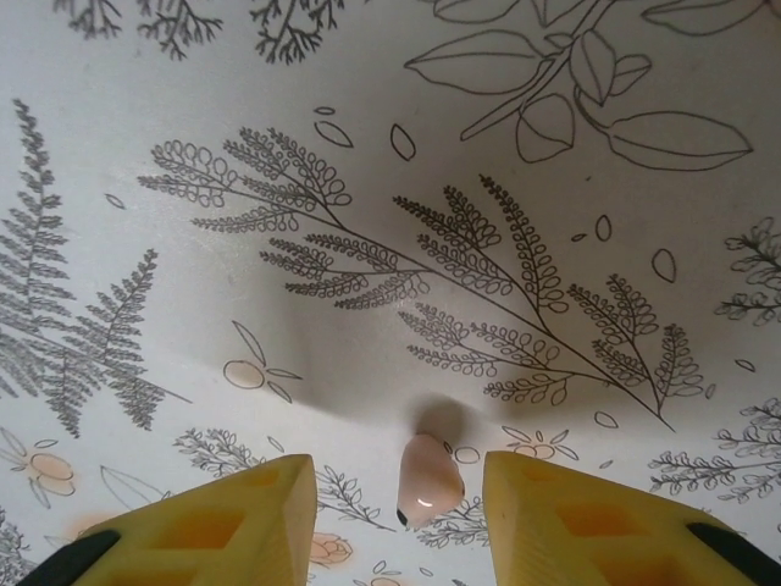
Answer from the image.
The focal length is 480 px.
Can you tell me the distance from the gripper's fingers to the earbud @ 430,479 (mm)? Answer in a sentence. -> Measured at the fingertips, my distance to the earbud @ 430,479 is 6 millimeters.
